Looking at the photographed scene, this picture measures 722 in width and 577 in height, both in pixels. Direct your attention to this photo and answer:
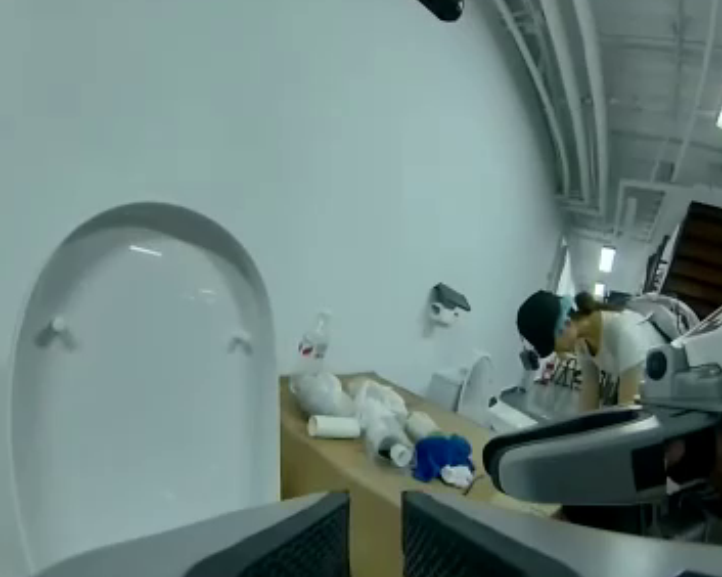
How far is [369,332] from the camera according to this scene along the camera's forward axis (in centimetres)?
105.2

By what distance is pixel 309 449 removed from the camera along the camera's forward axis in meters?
0.483

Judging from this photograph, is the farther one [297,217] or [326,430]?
[297,217]

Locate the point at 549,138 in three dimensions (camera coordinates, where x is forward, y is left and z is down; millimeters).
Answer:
(2269, -1526, -1298)

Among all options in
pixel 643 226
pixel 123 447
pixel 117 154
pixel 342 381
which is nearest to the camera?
pixel 123 447

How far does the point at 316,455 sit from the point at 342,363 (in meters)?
0.506

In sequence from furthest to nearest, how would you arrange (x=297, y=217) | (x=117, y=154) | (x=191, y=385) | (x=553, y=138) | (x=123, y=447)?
(x=553, y=138) > (x=297, y=217) > (x=117, y=154) > (x=191, y=385) > (x=123, y=447)

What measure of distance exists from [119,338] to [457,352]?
1.566 m

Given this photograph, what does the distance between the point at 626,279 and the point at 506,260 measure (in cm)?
304.5

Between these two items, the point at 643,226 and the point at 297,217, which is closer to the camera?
the point at 297,217

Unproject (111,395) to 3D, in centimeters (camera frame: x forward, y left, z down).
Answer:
(30.9, 30.9, 12.0)

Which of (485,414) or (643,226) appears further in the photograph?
(643,226)

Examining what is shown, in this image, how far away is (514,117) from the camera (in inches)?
67.12

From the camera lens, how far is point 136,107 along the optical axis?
475 mm

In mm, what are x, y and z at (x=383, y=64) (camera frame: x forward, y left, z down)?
(895, -64, -709)

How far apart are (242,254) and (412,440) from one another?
0.513 m

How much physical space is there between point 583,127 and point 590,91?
384 mm

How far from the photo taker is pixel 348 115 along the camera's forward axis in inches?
33.05

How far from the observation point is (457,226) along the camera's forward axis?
1.390 meters

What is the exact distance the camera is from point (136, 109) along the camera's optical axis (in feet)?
1.561

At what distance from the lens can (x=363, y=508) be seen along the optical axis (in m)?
0.392

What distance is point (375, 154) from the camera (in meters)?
0.943

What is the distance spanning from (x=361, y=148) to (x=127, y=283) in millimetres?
742
